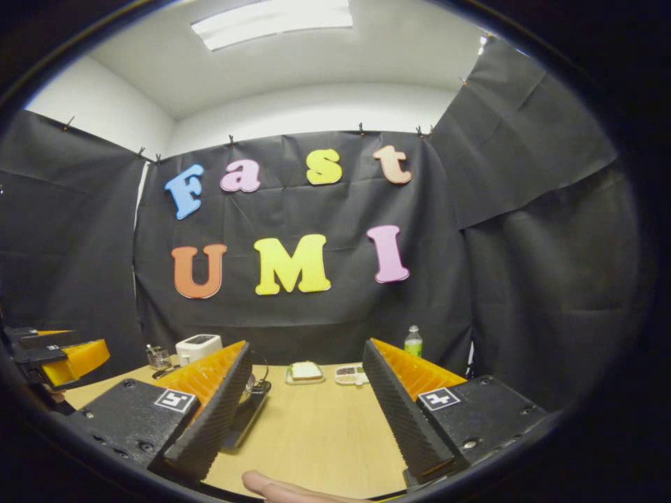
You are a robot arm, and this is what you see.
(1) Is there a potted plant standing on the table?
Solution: No, there isn't.
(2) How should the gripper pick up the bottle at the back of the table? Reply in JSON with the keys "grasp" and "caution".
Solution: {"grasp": "close the jaws around the sides of the bottle's body and keep it upright", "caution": "squeeze gently so the bottle doesn't get crushed or tip over"}
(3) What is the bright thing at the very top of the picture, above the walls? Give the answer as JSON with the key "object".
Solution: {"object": "ceiling light"}
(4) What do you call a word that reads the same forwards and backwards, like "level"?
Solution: It's called a palindrome.
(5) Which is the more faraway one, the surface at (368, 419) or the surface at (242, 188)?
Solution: the surface at (242, 188)
